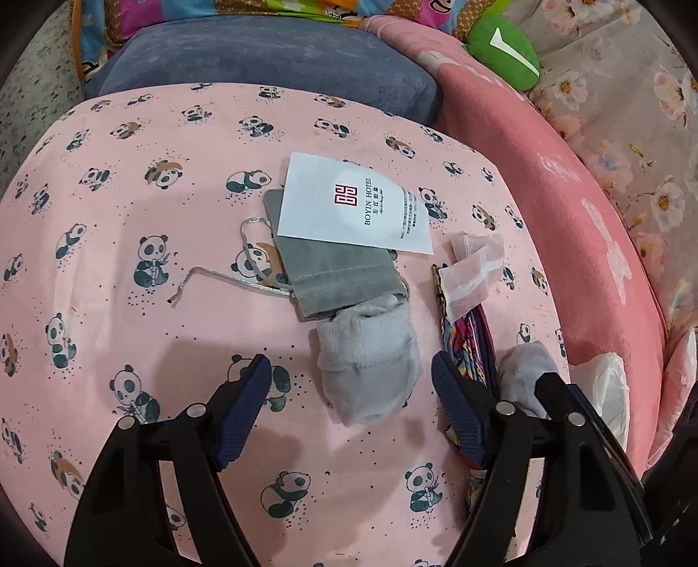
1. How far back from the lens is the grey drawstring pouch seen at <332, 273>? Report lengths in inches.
Estimated at 6.1 inches.
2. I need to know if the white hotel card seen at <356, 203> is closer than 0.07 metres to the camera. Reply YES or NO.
NO.
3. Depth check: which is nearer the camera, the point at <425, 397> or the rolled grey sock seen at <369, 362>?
The rolled grey sock seen at <369, 362> is closer to the camera.
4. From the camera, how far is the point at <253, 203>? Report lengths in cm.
Maybe 17.1 centimetres.
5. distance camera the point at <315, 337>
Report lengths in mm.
Estimated at 149 millimetres.
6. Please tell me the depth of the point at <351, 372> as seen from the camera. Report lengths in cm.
Its depth is about 11.3 centimetres.
